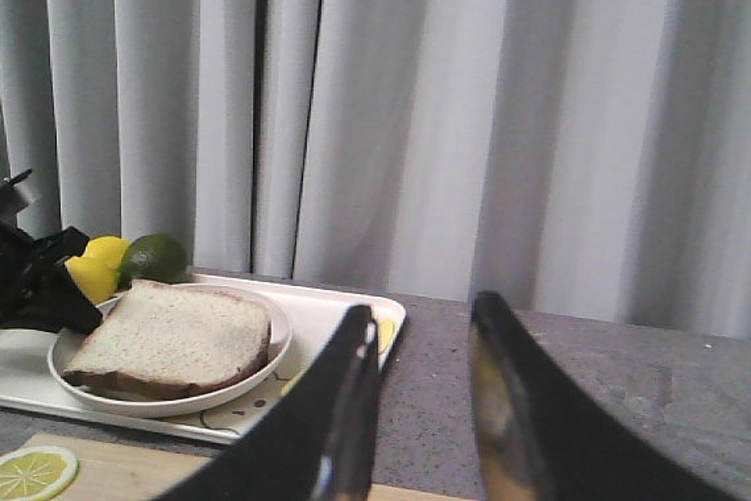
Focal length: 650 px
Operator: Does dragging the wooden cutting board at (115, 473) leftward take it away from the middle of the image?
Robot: yes
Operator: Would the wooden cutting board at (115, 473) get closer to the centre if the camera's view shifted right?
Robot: no
